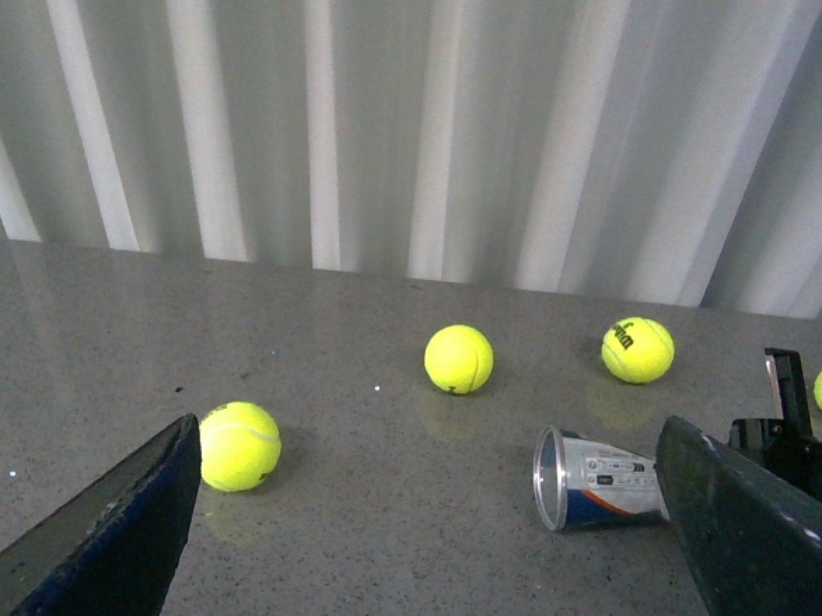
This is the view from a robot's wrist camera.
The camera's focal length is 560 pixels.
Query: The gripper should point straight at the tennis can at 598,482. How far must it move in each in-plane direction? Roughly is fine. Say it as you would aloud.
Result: right one hundred forty-three millimetres / down two hundred eleven millimetres
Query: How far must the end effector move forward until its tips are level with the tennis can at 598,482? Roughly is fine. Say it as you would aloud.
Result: one hundred ninety-three millimetres
